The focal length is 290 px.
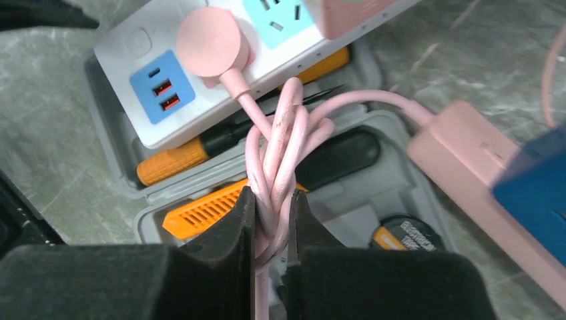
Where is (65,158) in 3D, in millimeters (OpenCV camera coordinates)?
(-189, 0, 244)

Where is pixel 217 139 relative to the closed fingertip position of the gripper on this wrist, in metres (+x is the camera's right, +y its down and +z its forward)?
(-0.043, -0.032, 0.049)

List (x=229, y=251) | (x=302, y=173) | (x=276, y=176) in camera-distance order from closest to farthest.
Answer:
(x=229, y=251) < (x=276, y=176) < (x=302, y=173)

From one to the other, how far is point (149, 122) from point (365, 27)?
13.8 cm

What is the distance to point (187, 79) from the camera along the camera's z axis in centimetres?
16.8

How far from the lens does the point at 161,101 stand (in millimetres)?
172

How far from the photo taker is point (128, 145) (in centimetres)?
23.5

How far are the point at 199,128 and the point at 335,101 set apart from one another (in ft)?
0.28

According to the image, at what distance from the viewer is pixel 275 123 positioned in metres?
0.14

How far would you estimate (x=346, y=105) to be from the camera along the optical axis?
18.4 cm

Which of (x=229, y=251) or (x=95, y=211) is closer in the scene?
(x=229, y=251)

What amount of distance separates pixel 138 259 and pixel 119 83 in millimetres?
178

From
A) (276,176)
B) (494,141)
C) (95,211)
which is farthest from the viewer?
(95,211)

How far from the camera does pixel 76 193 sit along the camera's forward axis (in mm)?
242

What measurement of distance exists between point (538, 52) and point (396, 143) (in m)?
0.12

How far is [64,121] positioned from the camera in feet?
0.80

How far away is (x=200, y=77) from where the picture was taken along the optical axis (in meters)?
0.17

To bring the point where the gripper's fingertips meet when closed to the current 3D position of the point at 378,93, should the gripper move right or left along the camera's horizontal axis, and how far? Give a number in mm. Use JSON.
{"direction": "right", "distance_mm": 64}

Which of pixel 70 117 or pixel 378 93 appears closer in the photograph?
pixel 378 93

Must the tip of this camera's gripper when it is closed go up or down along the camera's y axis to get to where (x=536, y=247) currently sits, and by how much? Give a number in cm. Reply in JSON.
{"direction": "down", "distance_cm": 2.5}

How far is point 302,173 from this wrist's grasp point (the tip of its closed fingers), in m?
0.06

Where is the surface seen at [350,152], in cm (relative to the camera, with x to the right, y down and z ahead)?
(4.3, -0.4, 19.9)

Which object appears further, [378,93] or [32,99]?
[32,99]

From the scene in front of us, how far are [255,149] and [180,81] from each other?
0.07 metres

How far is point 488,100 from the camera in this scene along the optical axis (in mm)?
201

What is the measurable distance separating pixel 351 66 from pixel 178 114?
12.6 cm

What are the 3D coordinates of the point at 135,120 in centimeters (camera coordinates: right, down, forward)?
(-9.3, -2.3, 17.6)
